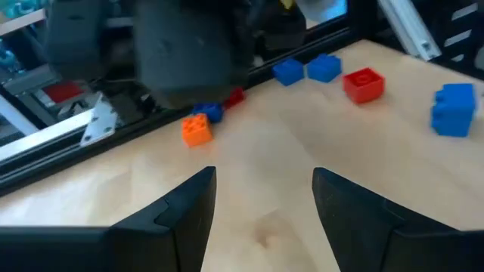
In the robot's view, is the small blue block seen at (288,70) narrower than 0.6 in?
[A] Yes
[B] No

B

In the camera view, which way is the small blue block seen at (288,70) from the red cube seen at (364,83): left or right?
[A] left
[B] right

A

